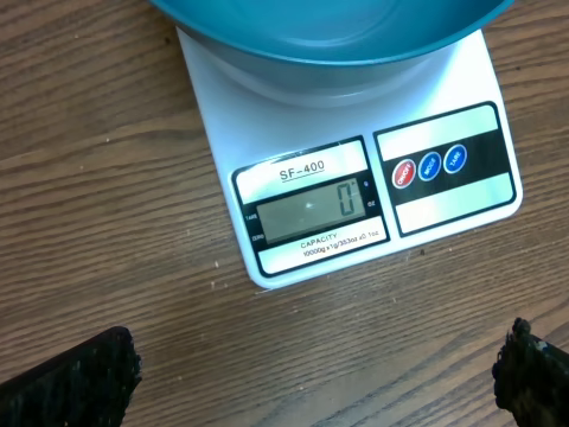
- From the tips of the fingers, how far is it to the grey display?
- 107 millimeters
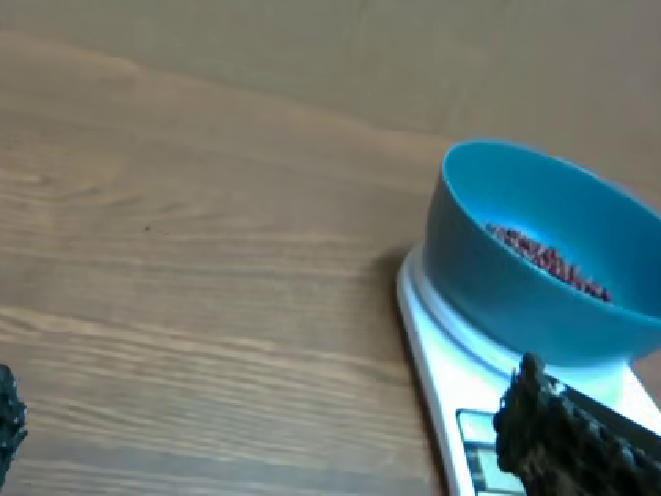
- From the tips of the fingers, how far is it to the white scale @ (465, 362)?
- 237 millimeters
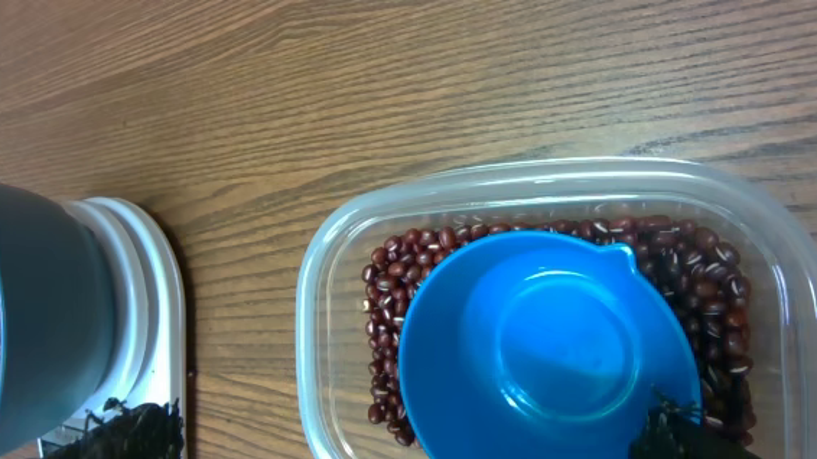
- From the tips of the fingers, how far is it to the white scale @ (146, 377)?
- 260 millimeters
